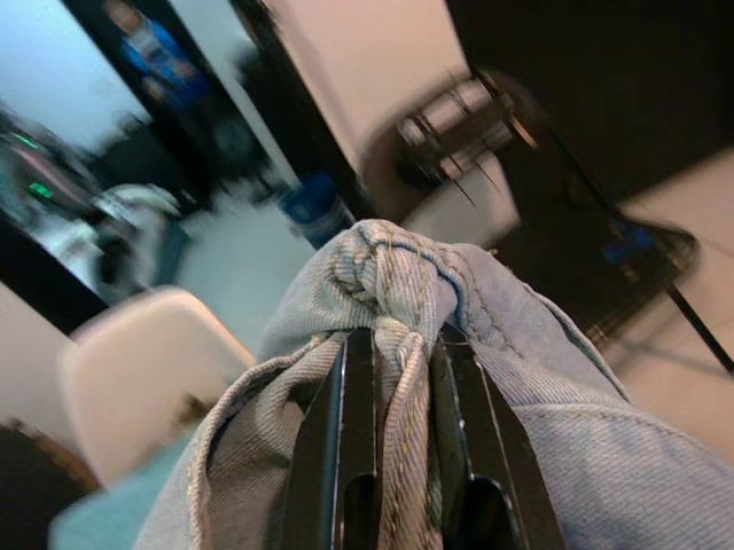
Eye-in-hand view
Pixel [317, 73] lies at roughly 91.9 cm from the camera.
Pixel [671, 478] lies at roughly 8.3 cm from the camera.
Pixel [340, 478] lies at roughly 6.7 cm from the camera.
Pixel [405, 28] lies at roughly 91.6 cm from the camera.
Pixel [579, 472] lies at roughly 8.5 cm from the camera.
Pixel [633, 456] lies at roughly 8.5 cm from the camera.
